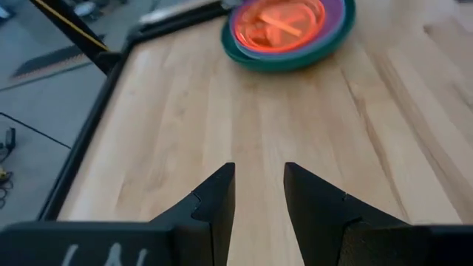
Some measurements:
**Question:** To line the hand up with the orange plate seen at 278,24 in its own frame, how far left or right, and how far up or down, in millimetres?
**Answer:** To line the gripper up with the orange plate seen at 278,24 in its own frame, it should move 61 mm to the right and 97 mm up.

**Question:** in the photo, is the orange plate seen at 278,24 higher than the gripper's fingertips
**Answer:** Yes.

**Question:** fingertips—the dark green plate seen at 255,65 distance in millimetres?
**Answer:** The separation between the fingertips and the dark green plate seen at 255,65 measures 338 mm.

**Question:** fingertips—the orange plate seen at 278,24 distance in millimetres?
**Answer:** The separation between the fingertips and the orange plate seen at 278,24 measures 401 mm.

